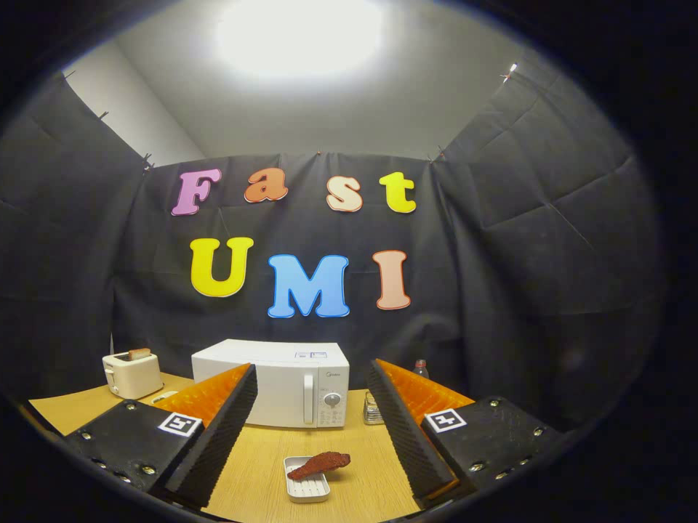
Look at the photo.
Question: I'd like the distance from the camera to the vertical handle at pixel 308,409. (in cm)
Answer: 45.0 cm

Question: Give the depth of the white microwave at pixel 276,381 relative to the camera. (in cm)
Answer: 46.0 cm

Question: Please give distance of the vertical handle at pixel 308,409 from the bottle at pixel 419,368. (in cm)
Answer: 31.3 cm

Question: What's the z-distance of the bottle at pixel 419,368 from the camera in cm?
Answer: 56.5 cm

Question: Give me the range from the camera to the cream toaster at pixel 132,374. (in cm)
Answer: 40.1 cm

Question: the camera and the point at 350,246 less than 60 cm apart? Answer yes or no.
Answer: no

